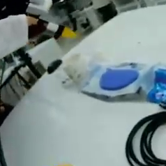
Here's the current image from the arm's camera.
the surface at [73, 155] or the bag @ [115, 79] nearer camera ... the surface at [73, 155]
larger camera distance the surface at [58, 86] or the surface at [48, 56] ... the surface at [48, 56]
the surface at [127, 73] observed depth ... 35 centimeters
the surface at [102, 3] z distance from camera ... 304 centimeters
